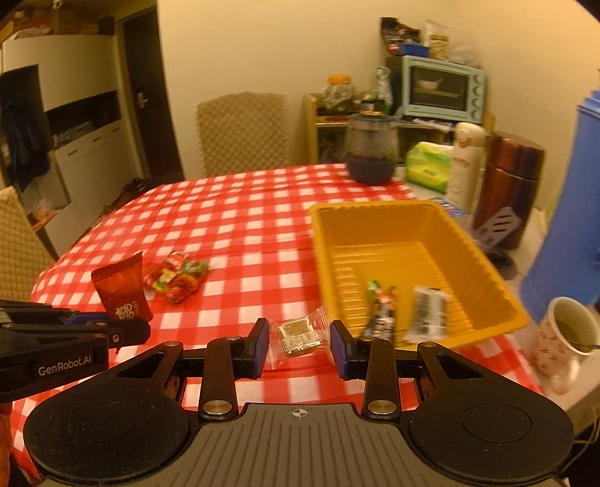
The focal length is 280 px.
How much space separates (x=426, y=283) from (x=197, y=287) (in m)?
0.330

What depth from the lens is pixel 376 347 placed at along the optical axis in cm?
8.9

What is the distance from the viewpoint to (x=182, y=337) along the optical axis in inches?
12.59

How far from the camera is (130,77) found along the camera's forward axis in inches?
90.65

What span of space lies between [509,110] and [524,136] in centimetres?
15.4

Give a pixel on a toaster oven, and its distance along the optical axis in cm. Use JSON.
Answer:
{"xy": [443, 88], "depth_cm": 103.0}

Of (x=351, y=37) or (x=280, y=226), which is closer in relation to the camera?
(x=280, y=226)

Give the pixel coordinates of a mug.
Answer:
(566,337)

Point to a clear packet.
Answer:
(296,335)

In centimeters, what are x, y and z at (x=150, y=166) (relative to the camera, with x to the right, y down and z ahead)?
(-182.3, -114.3, 298.1)

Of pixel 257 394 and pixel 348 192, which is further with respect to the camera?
pixel 348 192

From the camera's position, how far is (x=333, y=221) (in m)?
0.427

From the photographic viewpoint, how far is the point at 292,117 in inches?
53.52

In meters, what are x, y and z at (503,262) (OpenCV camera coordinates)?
(0.342, 0.007, 0.379)

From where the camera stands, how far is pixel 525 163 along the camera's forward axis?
1.070 feet

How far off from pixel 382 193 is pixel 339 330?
1.749ft

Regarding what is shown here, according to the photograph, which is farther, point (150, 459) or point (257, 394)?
point (257, 394)

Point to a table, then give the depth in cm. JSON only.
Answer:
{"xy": [240, 210], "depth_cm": 57.0}

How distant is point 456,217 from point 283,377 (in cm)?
40.7

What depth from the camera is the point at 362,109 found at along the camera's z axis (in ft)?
3.651

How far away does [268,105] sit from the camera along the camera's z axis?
1149 millimetres
